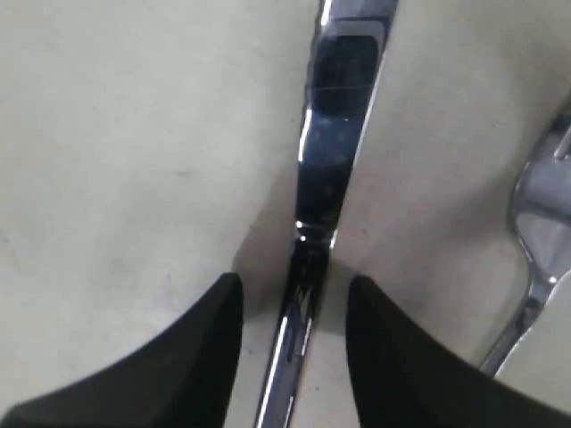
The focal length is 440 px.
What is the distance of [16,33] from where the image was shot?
0.112 meters

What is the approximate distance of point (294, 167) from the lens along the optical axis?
0.113 meters

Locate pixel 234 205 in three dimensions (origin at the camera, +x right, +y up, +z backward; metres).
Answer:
(-0.014, -0.003, -0.118)

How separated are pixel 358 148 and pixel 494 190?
0.035 meters

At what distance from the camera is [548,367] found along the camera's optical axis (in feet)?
0.394

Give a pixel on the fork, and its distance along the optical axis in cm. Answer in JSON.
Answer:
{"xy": [535, 222], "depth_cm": 10.9}

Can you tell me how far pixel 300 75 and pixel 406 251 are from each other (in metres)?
0.053

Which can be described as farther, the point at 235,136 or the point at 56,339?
the point at 56,339

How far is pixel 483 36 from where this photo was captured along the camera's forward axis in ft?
0.326

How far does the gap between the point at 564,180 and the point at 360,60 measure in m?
0.056

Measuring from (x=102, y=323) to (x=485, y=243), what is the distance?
112mm

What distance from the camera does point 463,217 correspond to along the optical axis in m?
0.111

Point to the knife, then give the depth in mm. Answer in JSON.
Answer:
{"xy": [335, 152], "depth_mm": 111}

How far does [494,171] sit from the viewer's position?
10.7 centimetres

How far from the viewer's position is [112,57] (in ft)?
0.364

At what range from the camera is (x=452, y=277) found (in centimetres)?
11.6

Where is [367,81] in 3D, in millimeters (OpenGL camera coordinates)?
(20, 27, -105)
